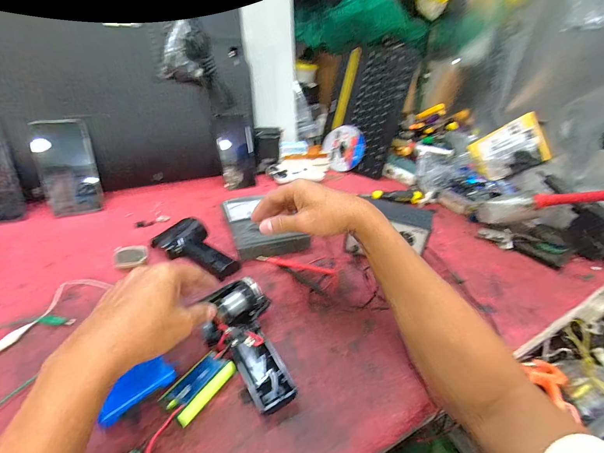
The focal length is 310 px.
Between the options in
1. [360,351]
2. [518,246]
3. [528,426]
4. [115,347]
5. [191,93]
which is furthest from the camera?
[191,93]

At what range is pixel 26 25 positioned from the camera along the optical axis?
46.4 cm

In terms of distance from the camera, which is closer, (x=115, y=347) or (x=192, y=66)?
(x=115, y=347)

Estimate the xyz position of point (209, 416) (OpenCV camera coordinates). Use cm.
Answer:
(-8.7, 17.9, 29.1)

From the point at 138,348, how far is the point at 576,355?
68.0cm

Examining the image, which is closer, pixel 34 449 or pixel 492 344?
pixel 34 449

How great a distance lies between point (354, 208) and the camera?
1.099 ft

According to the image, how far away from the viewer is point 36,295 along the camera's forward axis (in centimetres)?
39.2

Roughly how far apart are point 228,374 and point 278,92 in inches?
24.90

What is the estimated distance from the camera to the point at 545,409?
0.871ft

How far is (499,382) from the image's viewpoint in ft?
0.916

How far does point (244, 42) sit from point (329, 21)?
23.2cm

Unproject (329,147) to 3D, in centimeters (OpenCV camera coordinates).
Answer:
(7.3, -20.6, 80.5)

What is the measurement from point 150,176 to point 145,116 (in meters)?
0.113

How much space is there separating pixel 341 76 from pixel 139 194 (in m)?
0.552

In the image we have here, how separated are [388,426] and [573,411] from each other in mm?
322

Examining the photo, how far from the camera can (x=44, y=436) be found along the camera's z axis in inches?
6.85

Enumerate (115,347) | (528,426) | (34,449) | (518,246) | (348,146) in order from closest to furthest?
1. (34,449)
2. (115,347)
3. (528,426)
4. (518,246)
5. (348,146)

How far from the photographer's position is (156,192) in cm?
62.2

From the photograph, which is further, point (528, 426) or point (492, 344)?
point (492, 344)

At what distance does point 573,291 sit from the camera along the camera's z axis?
49.7 centimetres

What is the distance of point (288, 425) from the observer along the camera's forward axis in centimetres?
29.0

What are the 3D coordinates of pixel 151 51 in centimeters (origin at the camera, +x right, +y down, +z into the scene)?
(-27.3, -31.8, 56.1)
